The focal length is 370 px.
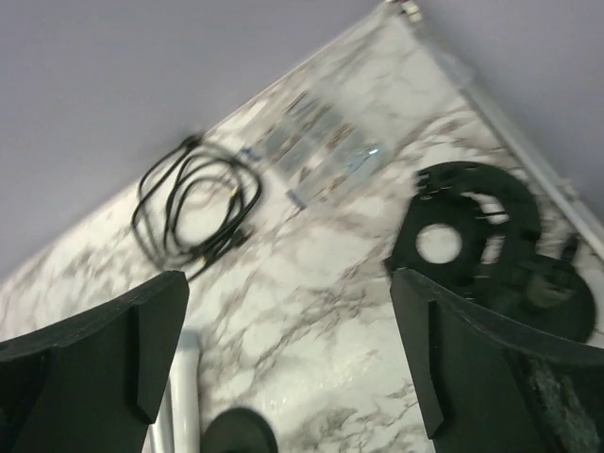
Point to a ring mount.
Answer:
(467, 227)

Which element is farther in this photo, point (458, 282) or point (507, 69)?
point (507, 69)

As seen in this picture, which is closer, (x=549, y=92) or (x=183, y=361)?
(x=549, y=92)

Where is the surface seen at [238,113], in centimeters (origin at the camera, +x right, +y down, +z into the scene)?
(-11.5, -19.9, 64.1)

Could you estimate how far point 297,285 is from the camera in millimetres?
501

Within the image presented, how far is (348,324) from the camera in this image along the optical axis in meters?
0.457

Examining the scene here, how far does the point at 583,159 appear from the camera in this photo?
37.7 cm

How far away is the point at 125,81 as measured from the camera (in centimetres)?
53.4

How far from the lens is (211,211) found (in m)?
0.602

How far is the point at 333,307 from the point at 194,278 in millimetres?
235

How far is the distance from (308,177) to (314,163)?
0.074 ft

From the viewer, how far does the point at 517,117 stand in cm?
45.7

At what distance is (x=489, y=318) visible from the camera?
9.0cm

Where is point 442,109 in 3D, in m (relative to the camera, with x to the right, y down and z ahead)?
(0.180, -0.156, 0.482)

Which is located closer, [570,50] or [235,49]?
[570,50]

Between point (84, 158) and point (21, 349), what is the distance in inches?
25.60

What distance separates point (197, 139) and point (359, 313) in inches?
16.62

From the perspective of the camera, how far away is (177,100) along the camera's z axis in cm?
59.3
